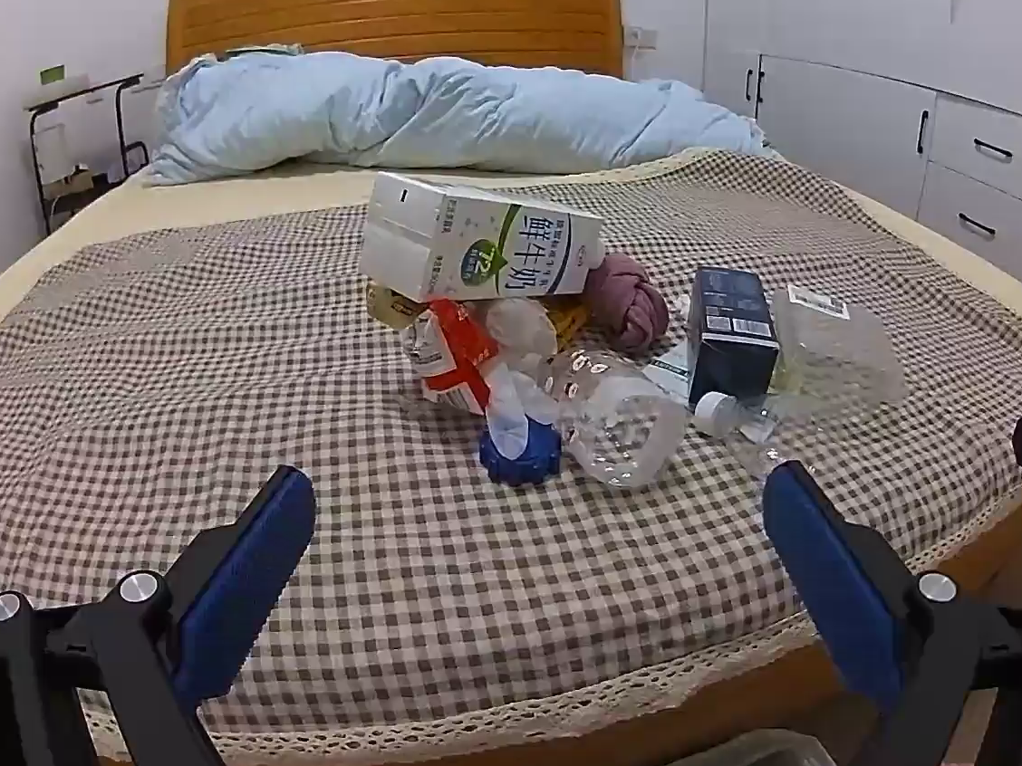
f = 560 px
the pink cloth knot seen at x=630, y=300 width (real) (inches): 3
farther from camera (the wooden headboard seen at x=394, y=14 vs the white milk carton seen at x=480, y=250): wooden headboard
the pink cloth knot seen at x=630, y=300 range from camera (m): 0.49
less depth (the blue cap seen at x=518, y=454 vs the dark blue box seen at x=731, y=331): blue cap
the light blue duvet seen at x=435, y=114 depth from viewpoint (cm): 103
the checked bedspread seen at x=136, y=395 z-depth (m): 0.41
